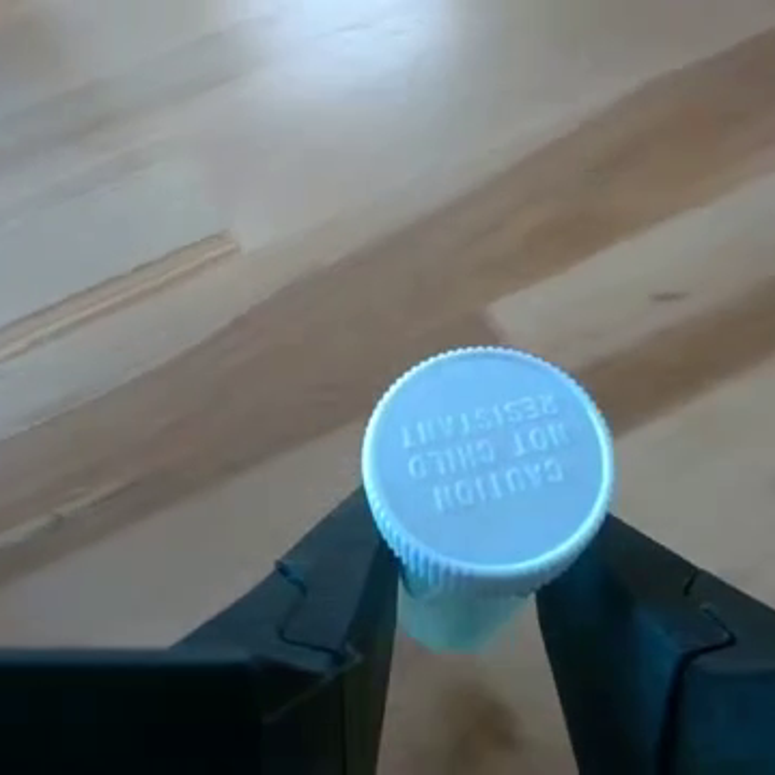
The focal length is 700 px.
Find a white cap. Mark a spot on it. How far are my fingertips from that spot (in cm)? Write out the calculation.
Where the fingertips would meet: at (475, 515), depth ~ 11.0 cm
White cap: at (485, 440), depth ~ 7.7 cm
Forward = object depth - fingertip depth = 7.7 - 11.0 = -3.3 cm
Right of the fingertips ~ -0.2 cm
Down from the fingertips ~ -1.4 cm
Distance = sqrt(forward**2 + right**2 + down**2) = sqrt((-3.3)**2 + (-0.2)**2 + (-1.4)**2) = 3.6 cm
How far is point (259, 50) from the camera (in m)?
0.220
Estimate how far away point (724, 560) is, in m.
0.142
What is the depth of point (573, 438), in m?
0.077
